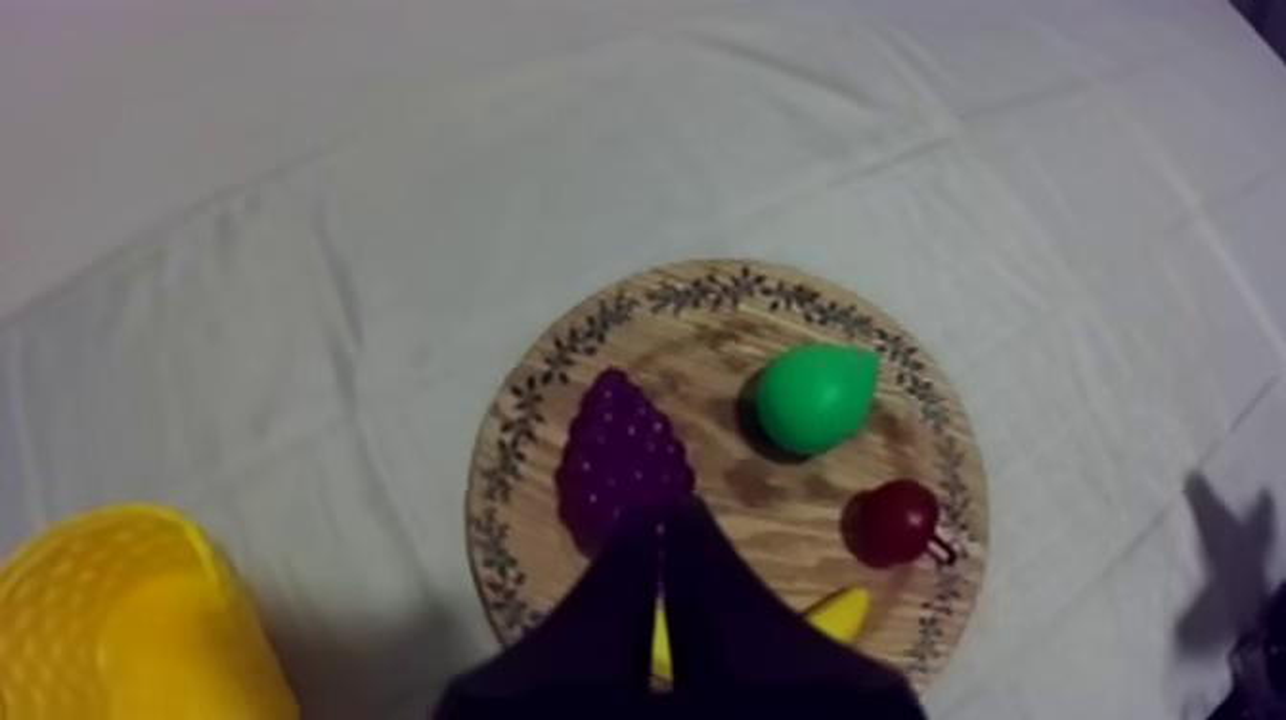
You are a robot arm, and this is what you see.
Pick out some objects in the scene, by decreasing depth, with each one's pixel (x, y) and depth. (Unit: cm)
1. round wooden plate: [693, 336]; 48.0 cm
2. purple grape bunch: [620, 452]; 43.7 cm
3. green toy lime: [810, 399]; 41.2 cm
4. red toy cherry: [894, 523]; 40.9 cm
5. yellow banana: [841, 617]; 39.9 cm
6. yellow plastic basket: [117, 611]; 38.0 cm

